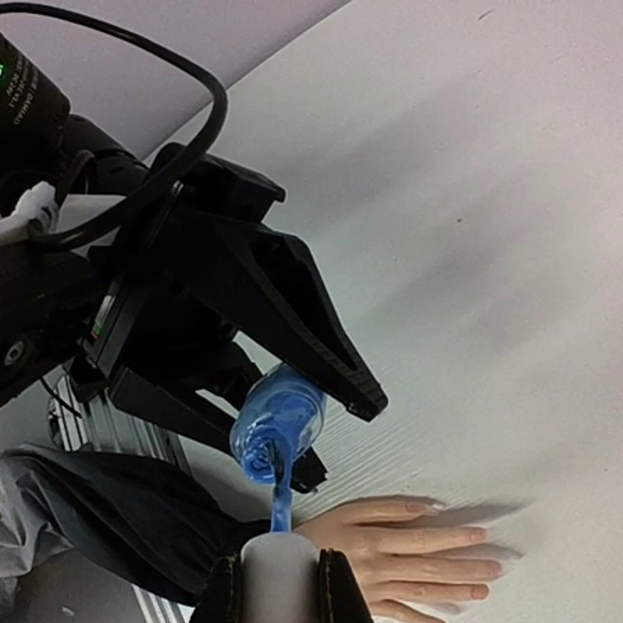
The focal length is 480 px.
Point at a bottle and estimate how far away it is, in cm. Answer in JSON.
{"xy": [280, 423], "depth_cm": 13.4}
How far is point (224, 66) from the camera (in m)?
0.535
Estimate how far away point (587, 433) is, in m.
0.293
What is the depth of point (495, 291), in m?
0.351
